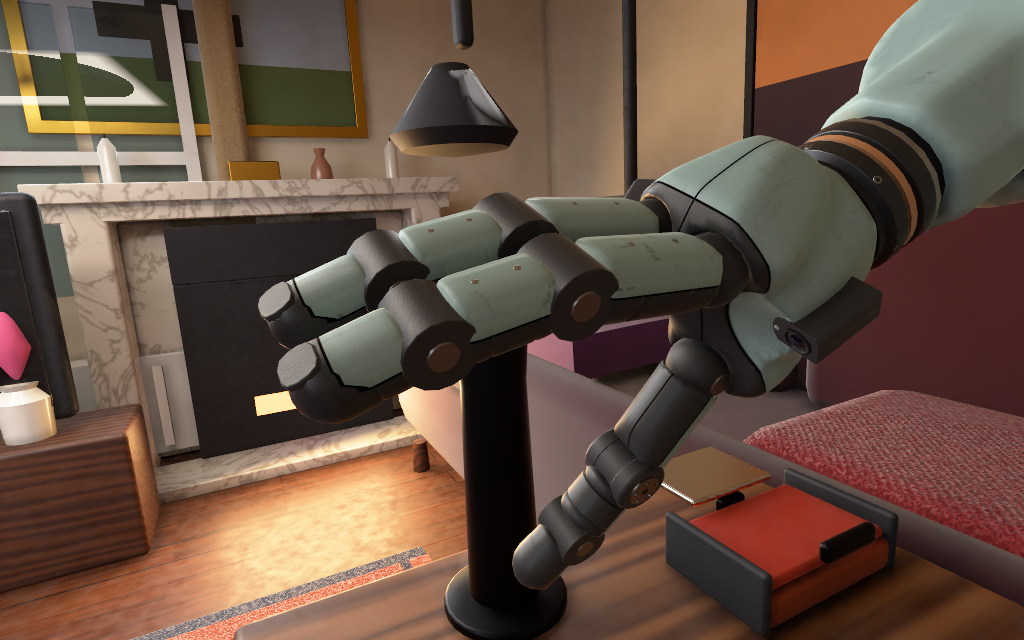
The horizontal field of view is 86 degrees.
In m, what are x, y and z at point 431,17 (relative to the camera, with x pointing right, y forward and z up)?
(-0.463, 3.189, 1.741)

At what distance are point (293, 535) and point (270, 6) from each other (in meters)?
2.537

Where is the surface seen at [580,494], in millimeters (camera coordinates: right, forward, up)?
(32, 262, -83)

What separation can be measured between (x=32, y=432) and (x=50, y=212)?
974mm

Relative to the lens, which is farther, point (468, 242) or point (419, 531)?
point (419, 531)

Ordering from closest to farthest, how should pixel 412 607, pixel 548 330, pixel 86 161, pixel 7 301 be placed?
pixel 548 330 < pixel 412 607 < pixel 7 301 < pixel 86 161

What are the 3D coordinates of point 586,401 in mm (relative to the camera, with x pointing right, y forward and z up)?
(153, 1139, -168)

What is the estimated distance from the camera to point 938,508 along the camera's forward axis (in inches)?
27.85

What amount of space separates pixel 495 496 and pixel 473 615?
11.6 centimetres

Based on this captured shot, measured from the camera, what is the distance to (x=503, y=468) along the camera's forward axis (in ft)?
1.579

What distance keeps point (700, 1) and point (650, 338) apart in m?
1.630

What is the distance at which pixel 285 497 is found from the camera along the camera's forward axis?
7.934 ft

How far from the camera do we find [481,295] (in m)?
0.138

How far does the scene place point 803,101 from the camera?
2.012m

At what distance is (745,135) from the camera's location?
7.363 ft

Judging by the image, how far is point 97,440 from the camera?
1.913 m

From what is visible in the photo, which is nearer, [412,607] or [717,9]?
[412,607]

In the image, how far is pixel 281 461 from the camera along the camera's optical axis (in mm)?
2645

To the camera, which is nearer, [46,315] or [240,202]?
[46,315]

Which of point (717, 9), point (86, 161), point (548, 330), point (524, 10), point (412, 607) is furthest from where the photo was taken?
point (524, 10)

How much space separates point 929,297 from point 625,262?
1.340 metres

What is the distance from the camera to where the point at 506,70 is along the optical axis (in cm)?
344.2

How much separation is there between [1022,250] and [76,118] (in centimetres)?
338.6
